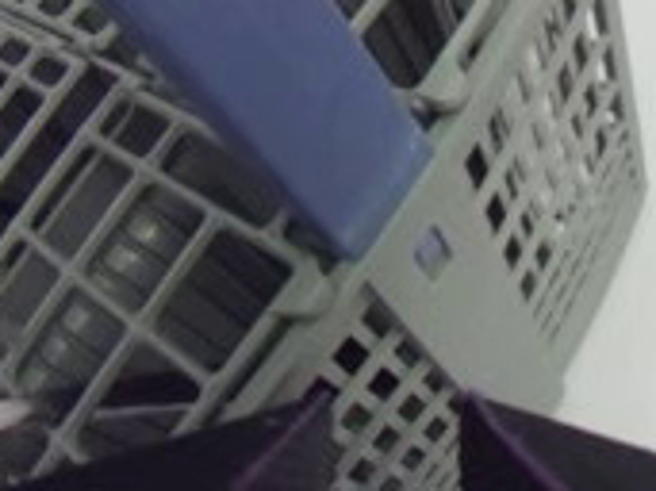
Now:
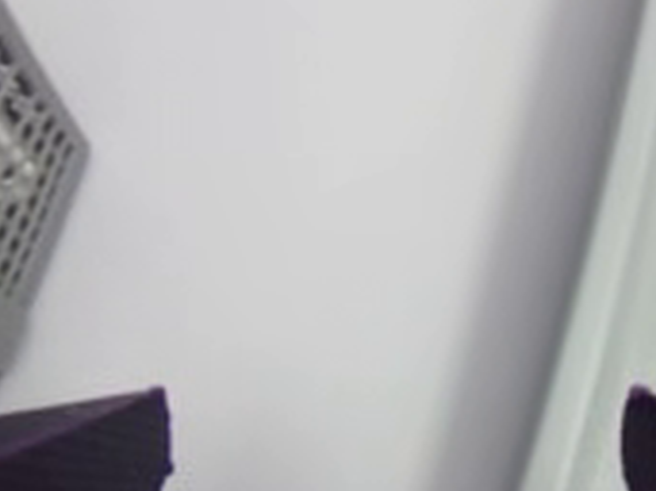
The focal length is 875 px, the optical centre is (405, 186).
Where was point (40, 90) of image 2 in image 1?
[627, 116]
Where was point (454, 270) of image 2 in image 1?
out of view
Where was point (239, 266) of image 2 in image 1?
out of view
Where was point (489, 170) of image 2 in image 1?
out of view
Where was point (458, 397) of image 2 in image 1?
out of view
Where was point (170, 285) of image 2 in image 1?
out of view
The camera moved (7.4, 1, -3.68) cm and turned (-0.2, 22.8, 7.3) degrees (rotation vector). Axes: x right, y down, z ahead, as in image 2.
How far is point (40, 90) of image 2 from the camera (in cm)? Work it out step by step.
Same point in image 1: (627, 116)
Lens distortion: too large to triangulate
Depth ~ 23.4 cm
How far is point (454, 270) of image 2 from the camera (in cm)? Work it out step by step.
Same point in image 1: out of view, so can't triangulate
Depth ~ 25.4 cm
